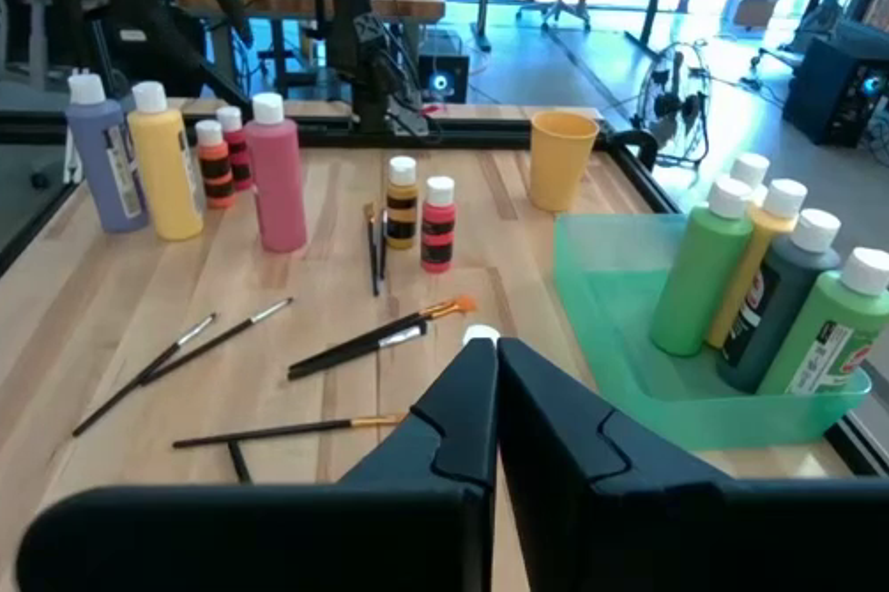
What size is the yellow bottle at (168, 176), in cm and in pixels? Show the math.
Actual span ≈ 16.3 cm
Opposite edges: (144, 82), (185, 237)
Apparent span = √((185 - 144)² + (237 - 82)²) = 160 px
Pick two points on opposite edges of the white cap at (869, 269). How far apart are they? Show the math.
Actual span ≈ 3.2 cm
Opposite edges: (858, 292), (880, 250)
Apparent span = √((880 - 858)² + (292 - 250)²) = 47 px
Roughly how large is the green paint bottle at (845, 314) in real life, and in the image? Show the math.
Actual span ≈ 11.3 cm
Opposite edges: (802, 392), (880, 252)
Apparent span = √((880 - 802)² + (392 - 252)²) = 160 px
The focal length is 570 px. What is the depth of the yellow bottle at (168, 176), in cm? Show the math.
Depth = focal length × actual span / apparent span = 570 × 16.3 / 160 = 58.1 cm
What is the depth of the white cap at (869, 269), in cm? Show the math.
Depth = focal length × actual span / apparent span = 570 × 3.2 / 47 = 38.8 cm
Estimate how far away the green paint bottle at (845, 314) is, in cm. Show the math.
Depth = focal length × actual span / apparent span = 570 × 11.3 / 160 = 40.3 cm
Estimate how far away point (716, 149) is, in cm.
300.5
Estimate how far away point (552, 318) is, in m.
0.557
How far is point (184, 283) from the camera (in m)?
0.561
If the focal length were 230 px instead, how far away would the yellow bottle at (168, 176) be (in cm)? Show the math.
Depth = focal length × actual span / apparent span = 230 × 16.3 / 160 = 23.4 cm
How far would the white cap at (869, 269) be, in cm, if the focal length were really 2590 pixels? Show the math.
Depth = focal length × actual span / apparent span = 2590 × 3.2 / 47 = 176.3 cm
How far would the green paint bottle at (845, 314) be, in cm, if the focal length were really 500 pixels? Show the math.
Depth = focal length × actual span / apparent span = 500 × 11.3 / 160 = 35.3 cm
